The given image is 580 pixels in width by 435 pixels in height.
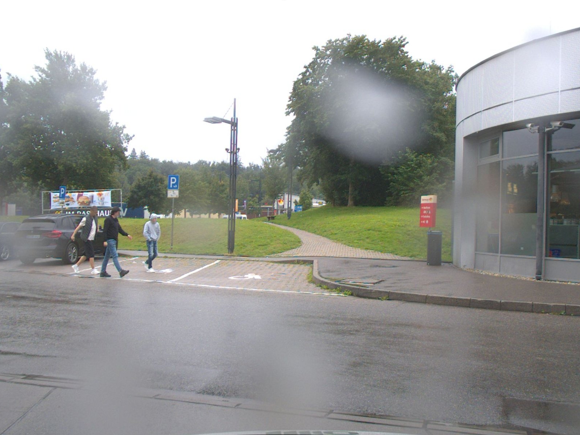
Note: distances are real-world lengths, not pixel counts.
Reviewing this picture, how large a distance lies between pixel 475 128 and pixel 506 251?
333cm

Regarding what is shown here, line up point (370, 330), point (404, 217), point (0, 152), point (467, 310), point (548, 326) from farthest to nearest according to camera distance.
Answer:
1. point (0, 152)
2. point (404, 217)
3. point (467, 310)
4. point (548, 326)
5. point (370, 330)

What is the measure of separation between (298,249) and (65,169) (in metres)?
35.5

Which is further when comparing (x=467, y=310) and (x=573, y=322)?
(x=467, y=310)

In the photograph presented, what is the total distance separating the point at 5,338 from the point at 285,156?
39283 millimetres

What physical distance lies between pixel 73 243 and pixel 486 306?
14.3m

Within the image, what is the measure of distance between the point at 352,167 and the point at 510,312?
3684 cm

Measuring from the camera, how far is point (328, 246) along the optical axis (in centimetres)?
2446

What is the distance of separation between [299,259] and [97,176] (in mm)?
43211

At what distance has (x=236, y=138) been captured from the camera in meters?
23.1

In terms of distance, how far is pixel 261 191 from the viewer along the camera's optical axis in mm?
75407

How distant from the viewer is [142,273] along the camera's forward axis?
17.0m

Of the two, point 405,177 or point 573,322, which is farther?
point 405,177

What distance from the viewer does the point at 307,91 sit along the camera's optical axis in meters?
43.4

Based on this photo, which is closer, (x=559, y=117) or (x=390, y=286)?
(x=390, y=286)

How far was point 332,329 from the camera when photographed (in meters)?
7.92

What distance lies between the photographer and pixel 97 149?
51.3 metres

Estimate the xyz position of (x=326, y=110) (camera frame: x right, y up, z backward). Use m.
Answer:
(2.63, 7.42, -42.36)

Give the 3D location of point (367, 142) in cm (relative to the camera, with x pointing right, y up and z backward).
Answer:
(595, 549, -4504)

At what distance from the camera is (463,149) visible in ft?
55.9

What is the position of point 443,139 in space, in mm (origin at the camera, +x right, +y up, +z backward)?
(10987, 5349, -41931)

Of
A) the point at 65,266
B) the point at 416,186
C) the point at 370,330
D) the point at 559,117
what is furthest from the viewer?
the point at 416,186

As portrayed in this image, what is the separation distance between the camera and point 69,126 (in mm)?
50663
